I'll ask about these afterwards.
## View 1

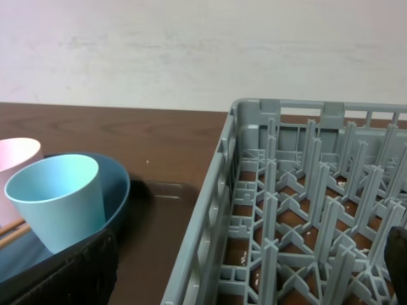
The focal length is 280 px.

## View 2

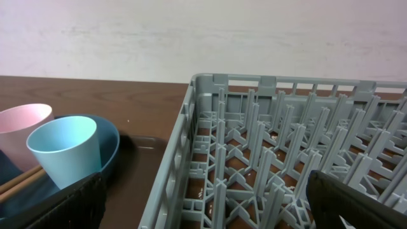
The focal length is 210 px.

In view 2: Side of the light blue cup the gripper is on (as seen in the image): right
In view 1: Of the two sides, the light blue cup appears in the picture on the left.
